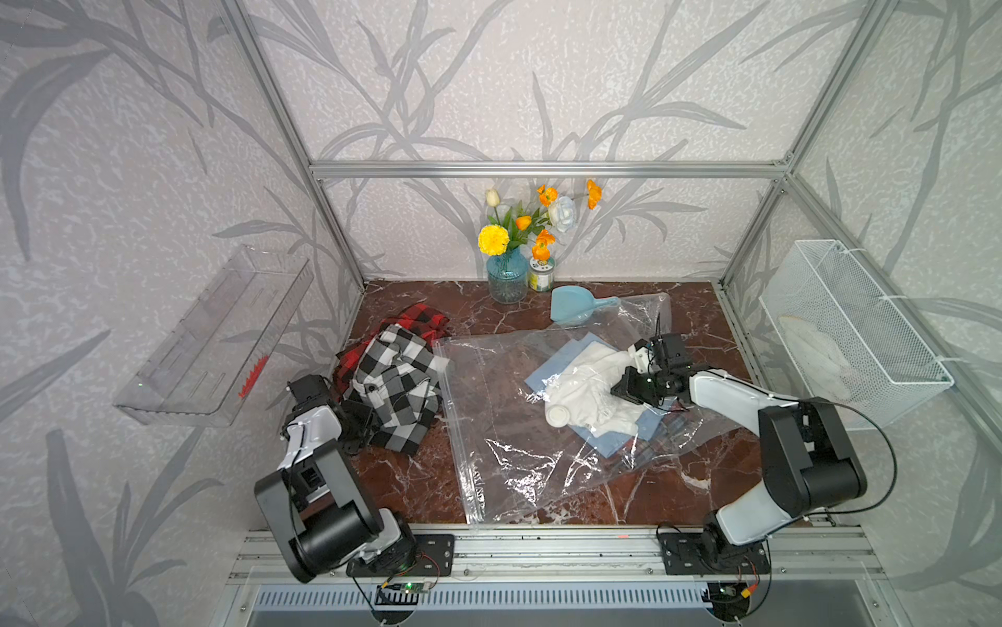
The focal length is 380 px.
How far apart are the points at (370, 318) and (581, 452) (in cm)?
72.1
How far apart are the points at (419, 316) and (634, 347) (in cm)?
60.7
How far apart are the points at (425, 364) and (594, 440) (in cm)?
44.4
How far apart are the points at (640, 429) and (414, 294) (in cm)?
76.7
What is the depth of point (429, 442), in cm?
90.7
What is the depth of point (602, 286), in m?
1.226
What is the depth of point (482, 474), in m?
0.856
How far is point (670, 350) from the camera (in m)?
0.762
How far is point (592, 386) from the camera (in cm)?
92.6
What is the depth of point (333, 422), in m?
0.620
